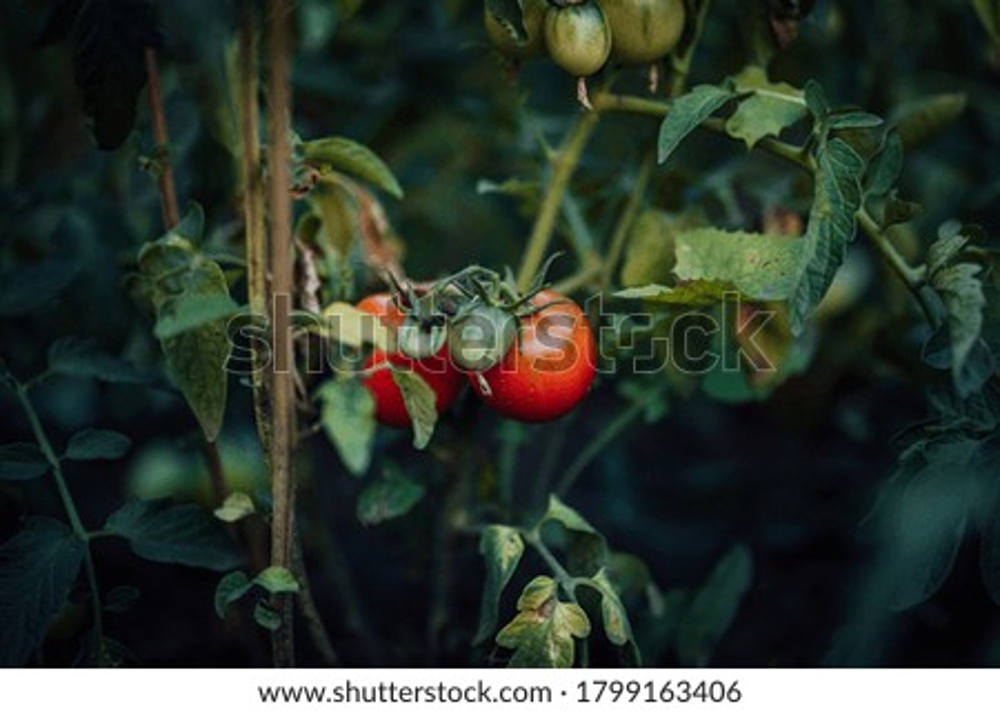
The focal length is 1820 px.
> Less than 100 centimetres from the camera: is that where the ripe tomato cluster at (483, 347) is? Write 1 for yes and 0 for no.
1
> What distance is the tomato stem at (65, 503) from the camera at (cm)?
79.9 centimetres
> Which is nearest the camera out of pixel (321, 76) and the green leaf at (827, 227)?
the green leaf at (827, 227)
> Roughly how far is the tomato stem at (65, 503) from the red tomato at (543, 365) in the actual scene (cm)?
21.9 centimetres
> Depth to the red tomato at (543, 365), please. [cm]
78.0 centimetres
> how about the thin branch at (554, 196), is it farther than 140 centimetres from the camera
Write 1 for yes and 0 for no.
0
